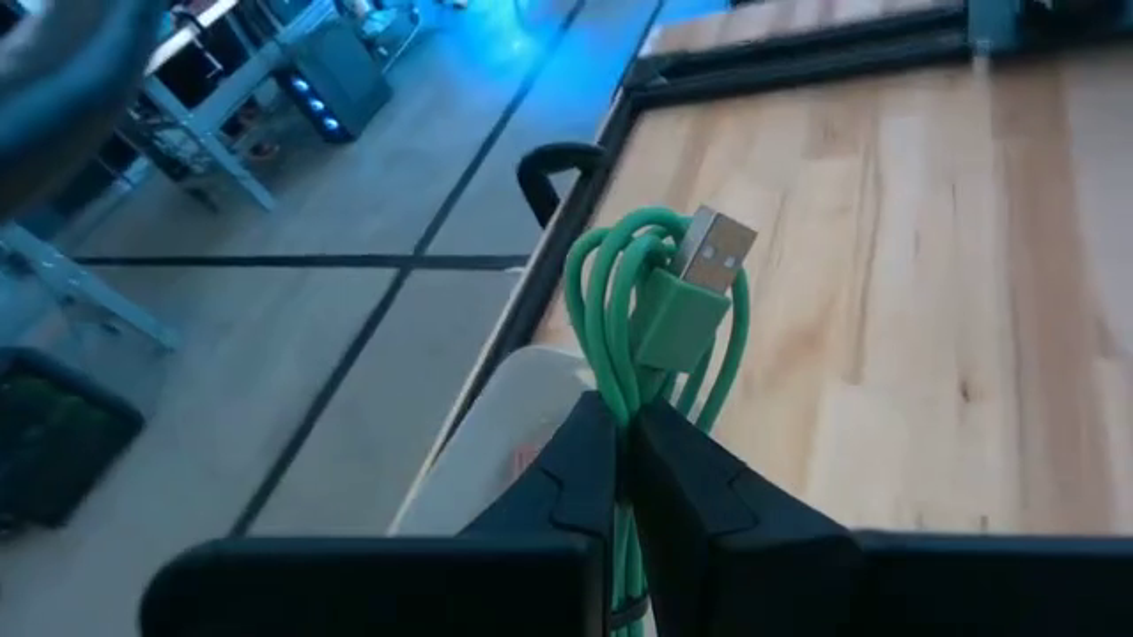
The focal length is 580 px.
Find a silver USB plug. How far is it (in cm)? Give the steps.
Location: (717, 241)
Edge pixels: (697, 284), (729, 219)
Apparent size = √((729 - 697)² + (284 - 219)²) = 72 px
Actual size ≈ 1.2 cm
Distance from the camera = focal length × actual size / apparent size = 580 × 1.2 / 72 = 9.7 cm
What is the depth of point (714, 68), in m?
0.63
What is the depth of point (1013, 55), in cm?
46.4
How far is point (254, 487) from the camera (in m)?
1.90
